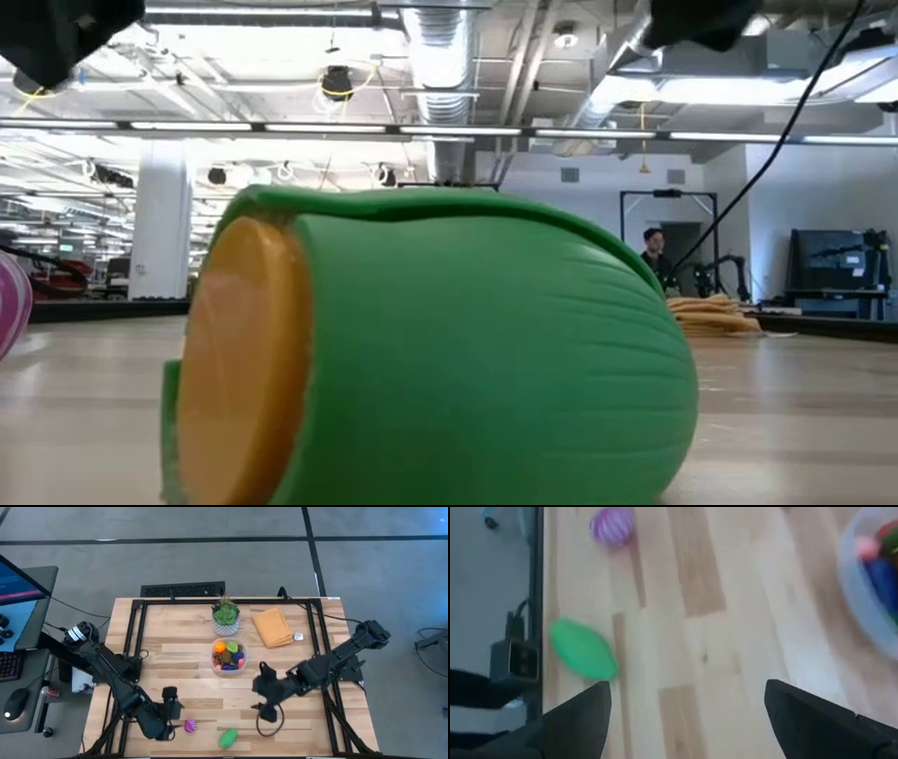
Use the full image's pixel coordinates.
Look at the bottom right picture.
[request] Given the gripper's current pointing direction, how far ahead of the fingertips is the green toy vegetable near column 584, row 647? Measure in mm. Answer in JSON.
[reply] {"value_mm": 177}
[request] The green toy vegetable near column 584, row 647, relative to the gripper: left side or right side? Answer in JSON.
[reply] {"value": "left"}
